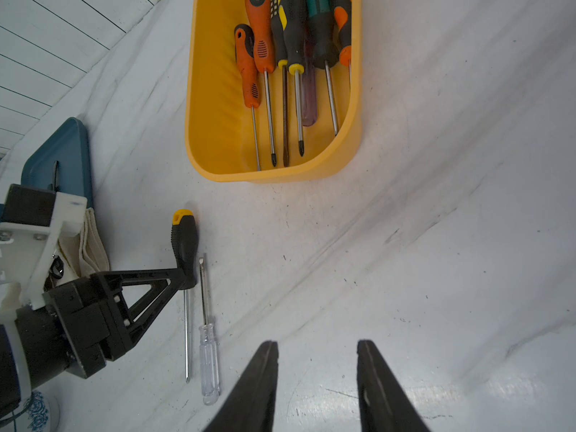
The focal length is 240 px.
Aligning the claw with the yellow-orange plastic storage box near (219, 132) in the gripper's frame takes 10.5 centimeters to the left and 4.8 centimeters up.
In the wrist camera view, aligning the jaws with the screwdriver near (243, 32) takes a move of 8.2 centimeters to the left and 13.7 centimeters up.
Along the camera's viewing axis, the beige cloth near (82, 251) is 34.3 centimeters out.
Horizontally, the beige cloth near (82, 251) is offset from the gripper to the left.
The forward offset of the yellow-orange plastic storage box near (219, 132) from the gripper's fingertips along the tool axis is 20.1 centimeters.
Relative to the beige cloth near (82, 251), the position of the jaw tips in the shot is lower.
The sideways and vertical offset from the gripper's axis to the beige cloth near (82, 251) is 33.6 centimeters to the left and 10.7 centimeters down.
